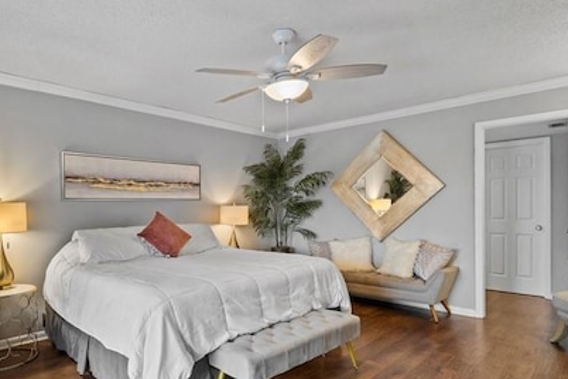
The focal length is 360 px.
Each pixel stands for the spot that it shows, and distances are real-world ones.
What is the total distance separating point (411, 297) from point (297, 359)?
7.83 ft

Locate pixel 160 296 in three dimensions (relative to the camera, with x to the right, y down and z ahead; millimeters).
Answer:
(-749, 642, 2019)

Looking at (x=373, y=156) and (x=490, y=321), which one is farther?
(x=373, y=156)

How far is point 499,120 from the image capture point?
14.4 ft

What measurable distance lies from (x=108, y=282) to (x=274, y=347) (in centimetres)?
123

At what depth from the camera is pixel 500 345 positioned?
3521 mm

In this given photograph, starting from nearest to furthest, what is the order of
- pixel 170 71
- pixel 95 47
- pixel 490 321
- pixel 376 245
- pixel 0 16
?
pixel 0 16, pixel 95 47, pixel 170 71, pixel 490 321, pixel 376 245

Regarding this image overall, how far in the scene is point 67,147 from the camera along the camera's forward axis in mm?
3435

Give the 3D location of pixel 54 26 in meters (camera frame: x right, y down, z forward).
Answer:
(-1.54, -1.09, 2.24)

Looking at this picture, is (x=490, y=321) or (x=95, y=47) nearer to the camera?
(x=95, y=47)

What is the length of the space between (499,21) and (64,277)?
367cm

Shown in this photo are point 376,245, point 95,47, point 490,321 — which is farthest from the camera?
point 376,245

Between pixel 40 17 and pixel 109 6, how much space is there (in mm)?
501

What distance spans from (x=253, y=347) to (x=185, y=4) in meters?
2.11

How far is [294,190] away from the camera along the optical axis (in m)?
5.72

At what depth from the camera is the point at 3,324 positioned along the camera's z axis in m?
2.86

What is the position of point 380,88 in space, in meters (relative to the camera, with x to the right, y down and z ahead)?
(0.94, -1.03, 4.04)

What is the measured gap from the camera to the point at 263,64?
10.1 feet

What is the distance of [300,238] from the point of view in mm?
5898

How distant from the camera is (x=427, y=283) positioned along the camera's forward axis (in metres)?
4.23

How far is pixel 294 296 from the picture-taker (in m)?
2.79

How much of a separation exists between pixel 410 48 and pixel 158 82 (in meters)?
2.20

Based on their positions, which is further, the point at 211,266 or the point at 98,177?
the point at 98,177
